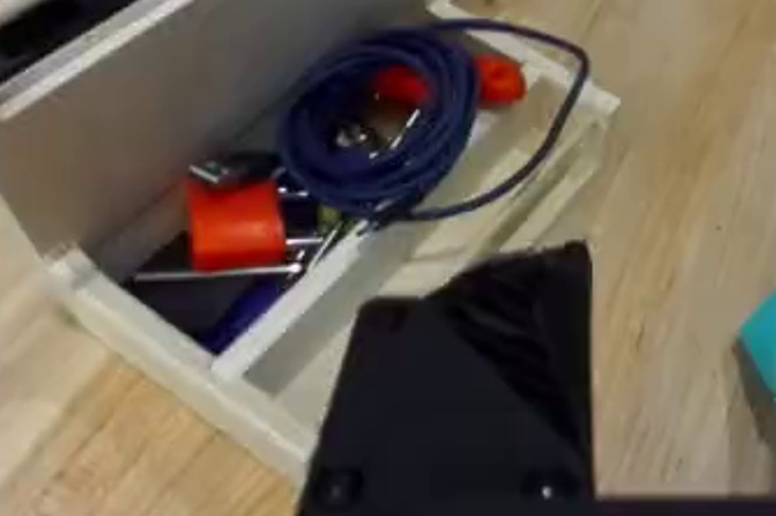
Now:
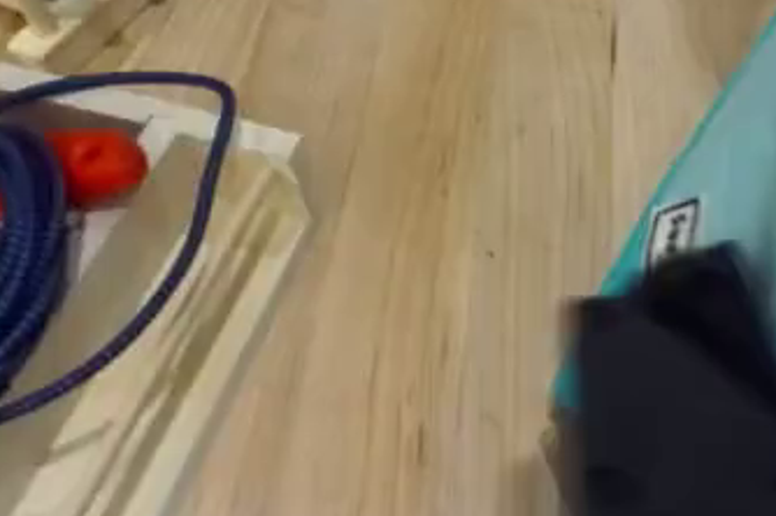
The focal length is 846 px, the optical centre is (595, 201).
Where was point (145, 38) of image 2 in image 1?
[510, 5]
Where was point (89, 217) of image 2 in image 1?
[481, 113]
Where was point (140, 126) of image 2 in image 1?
[520, 64]
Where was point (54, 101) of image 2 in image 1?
[468, 32]
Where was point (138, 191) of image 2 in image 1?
[514, 106]
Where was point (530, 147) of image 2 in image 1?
[766, 161]
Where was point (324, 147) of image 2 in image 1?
[617, 117]
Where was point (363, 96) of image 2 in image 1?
[652, 88]
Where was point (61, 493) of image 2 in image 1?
[412, 284]
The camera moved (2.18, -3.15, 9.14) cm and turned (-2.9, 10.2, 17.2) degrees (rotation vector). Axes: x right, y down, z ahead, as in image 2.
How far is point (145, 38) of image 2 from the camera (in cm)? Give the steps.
Match in image 1: (510, 5)
Lens distortion: small
Corrected for the turn = (510, 5) rotated by (2.9, -10.2, -17.2) degrees = (289, 10)
Disparity in x = 289 - 145 = 144 px
Pixels from centre = 289 - 595 = -306 px
Depth = (focal length × move right - pixels from centre × move ahead) / disparity = (846 × 2.18 - (-306) × 9.14) / 144 = (1844.28 - (-2796.84)) / 144 = 4641.12 / 144 = 32.2 cm
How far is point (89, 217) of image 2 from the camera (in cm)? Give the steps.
Match in image 1: (481, 113)
Lens distortion: small
Corrected for the turn = (481, 113) rotated by (2.9, -10.2, -17.2) degrees = (294, 128)
Disparity in x = 294 - 89 = 205 px
Pixels from centre = 294 - 595 = -301 px
Depth = (focal length × move right - pixels from centre × move ahead) / disparity = (846 × 2.18 - (-301) × 9.14) / 205 = (1844.28 - (-2751.14)) / 205 = 4595.42 / 205 = 22.4 cm
